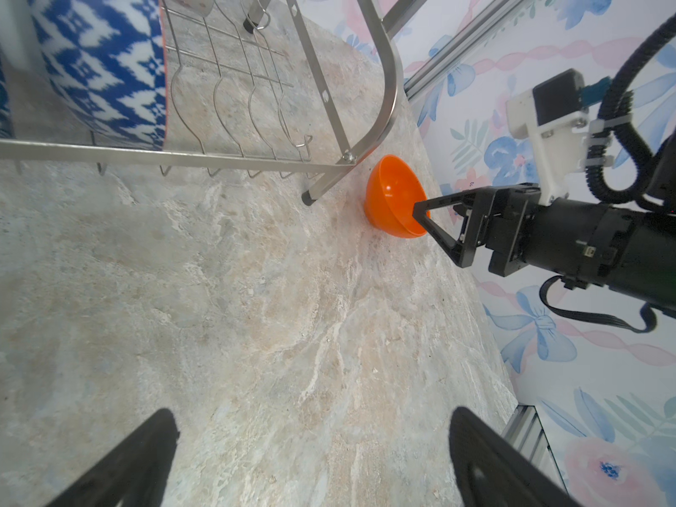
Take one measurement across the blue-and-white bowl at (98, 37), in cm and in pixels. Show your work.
True size: about 4.8 cm
Opposite edges: (48, 74), (165, 74)
Size in the image = 165 - 48 = 117 px
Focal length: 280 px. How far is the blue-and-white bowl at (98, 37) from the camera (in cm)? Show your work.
Depth = focal length * true size / size in the image = 280 * 4.8 / 117 = 11.5 cm
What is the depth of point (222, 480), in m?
0.198
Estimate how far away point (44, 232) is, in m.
0.177
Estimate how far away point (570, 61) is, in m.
0.508
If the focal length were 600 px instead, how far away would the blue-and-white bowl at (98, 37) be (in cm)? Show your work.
Depth = focal length * true size / size in the image = 600 * 4.8 / 117 = 24.6 cm
